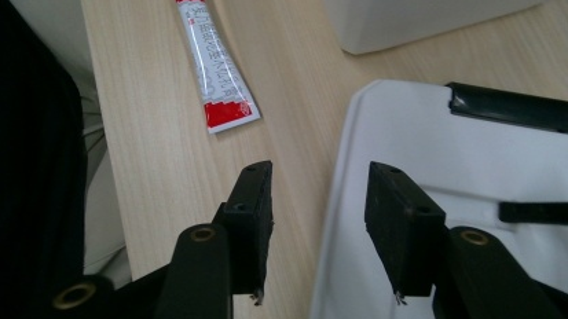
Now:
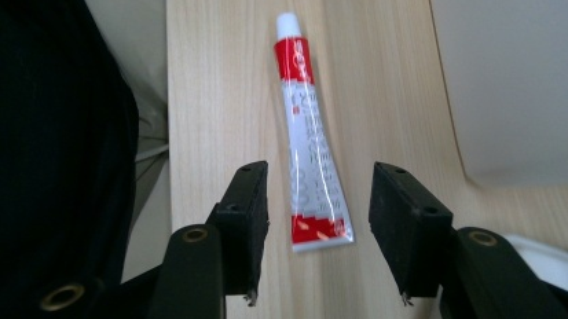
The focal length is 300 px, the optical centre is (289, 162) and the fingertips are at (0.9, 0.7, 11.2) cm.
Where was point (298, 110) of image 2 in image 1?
[193, 21]
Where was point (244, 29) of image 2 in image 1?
out of view
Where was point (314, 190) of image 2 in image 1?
[217, 80]
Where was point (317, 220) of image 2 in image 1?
[225, 104]
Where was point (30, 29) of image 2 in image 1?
out of view
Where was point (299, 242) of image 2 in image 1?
[215, 126]
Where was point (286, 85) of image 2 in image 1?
[181, 5]
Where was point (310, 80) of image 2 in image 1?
out of view
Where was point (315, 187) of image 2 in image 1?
[218, 78]
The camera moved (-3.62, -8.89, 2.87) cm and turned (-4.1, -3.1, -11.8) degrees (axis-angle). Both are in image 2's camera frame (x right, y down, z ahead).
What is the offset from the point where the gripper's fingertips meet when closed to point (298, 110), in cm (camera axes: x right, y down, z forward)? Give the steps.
In image 1: (193, 21)
Lens distortion: small
Corrected for the turn = (193, 21) rotated by (4.1, 3.1, 11.8) degrees = (241, -20)
Parallax in y = -20 - 110 = -130 px
Pixels from centre = -20 - 162 = -182 px
Depth = (focal length · move down - pixels from centre · move ahead) / parallax = (300 · (-8.89) - (-182) · 2.87) / (-130) = (-2667 - (-522.34)) / (-130) = -2144.66 / (-130) = 16.5 cm
Right of the camera = (x - centre x) · depth / focal length = (298 - 289) · 16.5 / 300 = 0.5 cm
Down from the camera = (y - centre y) · depth / focal length = (110 - 162) · 16.5 / 300 = -2.9 cm
From the fingertips = (right, down, depth) - fingertips = (0.5, -2.9, 16.5) - (0.9, 0.7, 11.2) = (-0.4, -3.6, 5.3) cm
Between the fingers? no
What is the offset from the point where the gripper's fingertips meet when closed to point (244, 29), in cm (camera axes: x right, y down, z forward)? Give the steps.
In image 1: out of view, so can't triangulate
Depth ≈ 19.4 cm
Right of the camera = (x - centre x) · depth / focal length = (244 - 289) · 19.4 / 300 = -2.9 cm
Down from the camera = (y - centre y) · depth / focal length = (29 - 162) · 19.4 / 300 = -8.6 cm
From the fingertips = (right, down, depth) - fingertips = (-2.9, -8.6, 19.4) - (0.9, 0.7, 11.2) = (-3.8, -9.3, 8.2) cm
Between the fingers? no
